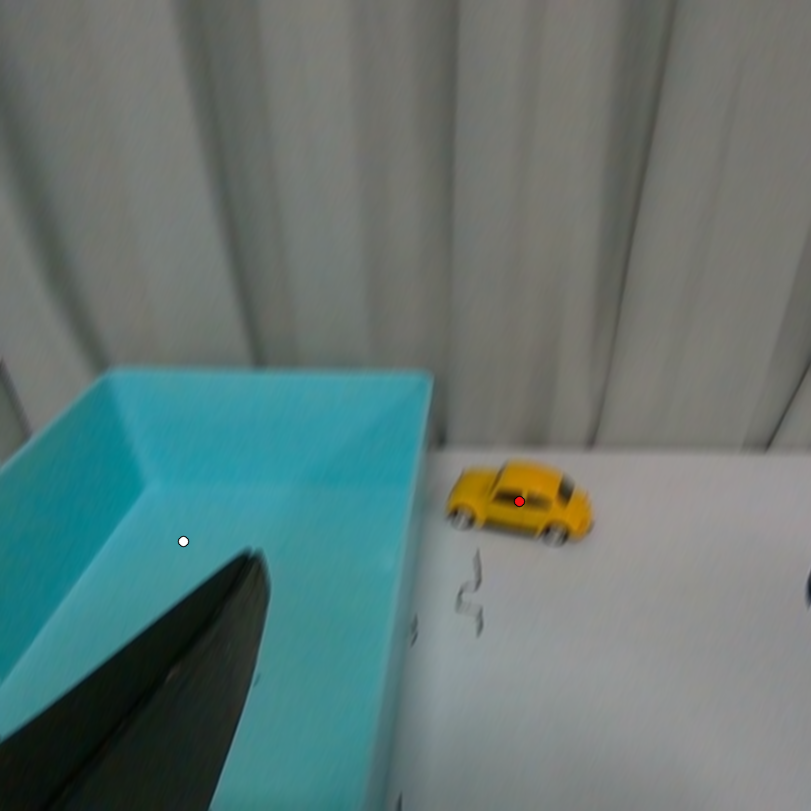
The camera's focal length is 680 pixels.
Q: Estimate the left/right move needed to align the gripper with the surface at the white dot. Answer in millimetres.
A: For the surface at the white dot: 212 mm to the left.
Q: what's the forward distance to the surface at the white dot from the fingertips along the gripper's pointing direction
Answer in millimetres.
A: 295 mm from the fingertips.
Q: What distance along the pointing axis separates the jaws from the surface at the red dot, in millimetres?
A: About 304 mm along the axis.
